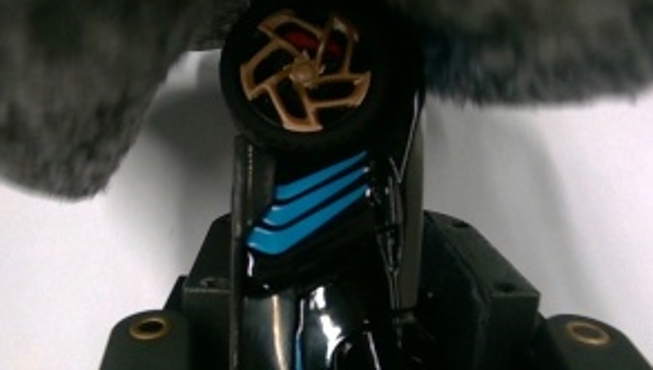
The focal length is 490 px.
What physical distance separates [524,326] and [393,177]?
0.092 ft

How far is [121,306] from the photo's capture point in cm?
14.6

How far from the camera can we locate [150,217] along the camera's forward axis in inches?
6.44

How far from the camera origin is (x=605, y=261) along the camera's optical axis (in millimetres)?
163

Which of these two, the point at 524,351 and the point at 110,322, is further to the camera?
the point at 110,322

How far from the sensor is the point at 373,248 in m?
0.071

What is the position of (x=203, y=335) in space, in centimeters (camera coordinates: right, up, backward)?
(-1.8, -2.2, -6.9)

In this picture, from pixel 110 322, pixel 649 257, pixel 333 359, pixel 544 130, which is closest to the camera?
pixel 333 359

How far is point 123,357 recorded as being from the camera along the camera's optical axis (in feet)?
0.192

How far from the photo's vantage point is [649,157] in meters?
0.188

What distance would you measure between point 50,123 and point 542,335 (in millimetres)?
76

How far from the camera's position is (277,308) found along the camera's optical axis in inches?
2.68

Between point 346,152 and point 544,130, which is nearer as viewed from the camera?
point 346,152

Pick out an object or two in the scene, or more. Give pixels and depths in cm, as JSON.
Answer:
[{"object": "glossy black toy car", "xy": [319, 313], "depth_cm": 6.8}, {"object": "cloth", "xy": [16, 45], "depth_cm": 5.6}]

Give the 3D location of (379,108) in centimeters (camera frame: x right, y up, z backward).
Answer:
(0.8, 1.1, -7.1)

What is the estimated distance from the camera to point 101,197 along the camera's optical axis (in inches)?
6.58

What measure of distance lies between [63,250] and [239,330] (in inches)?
4.57

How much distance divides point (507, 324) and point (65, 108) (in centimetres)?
7.0
